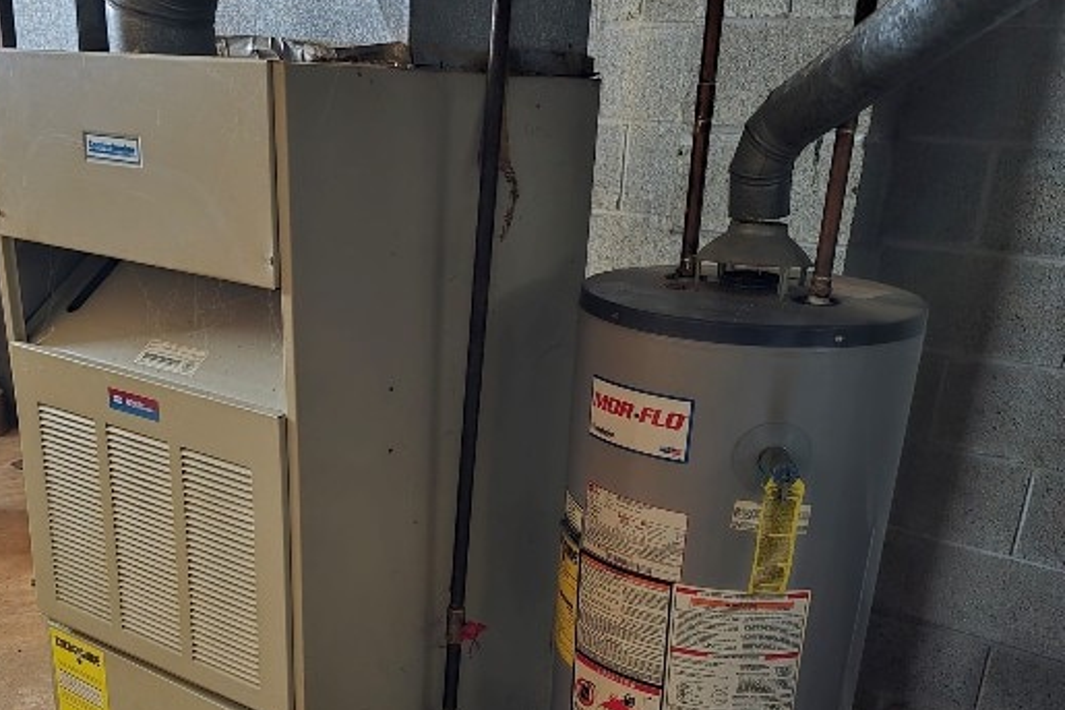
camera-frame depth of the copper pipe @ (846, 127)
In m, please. Roughly 1.87 m.
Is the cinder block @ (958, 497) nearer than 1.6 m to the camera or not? Nope
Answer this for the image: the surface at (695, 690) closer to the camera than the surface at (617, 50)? Yep
